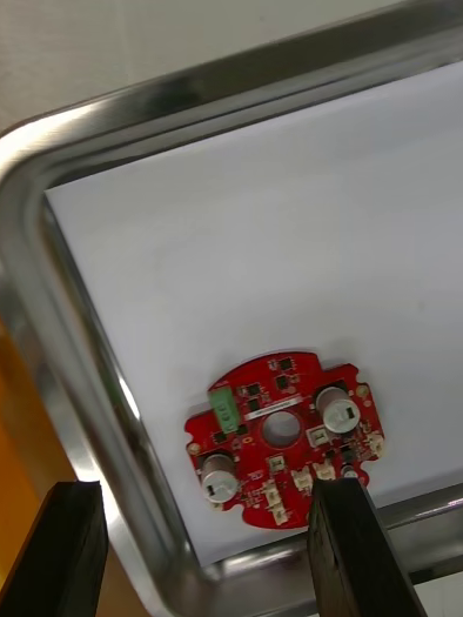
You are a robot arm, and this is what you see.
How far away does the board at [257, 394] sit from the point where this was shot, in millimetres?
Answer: The board at [257, 394] sits about 220 mm away.
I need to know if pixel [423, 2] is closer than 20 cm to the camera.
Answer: yes
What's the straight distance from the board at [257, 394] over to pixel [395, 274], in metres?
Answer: The distance is about 0.083 m.
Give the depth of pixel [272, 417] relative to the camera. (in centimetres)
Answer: I'd estimate 22.5 cm.
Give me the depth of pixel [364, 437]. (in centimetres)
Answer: Around 22.7 cm.
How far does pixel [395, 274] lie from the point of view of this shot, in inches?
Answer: The camera is 8.2 in from pixel [395, 274].
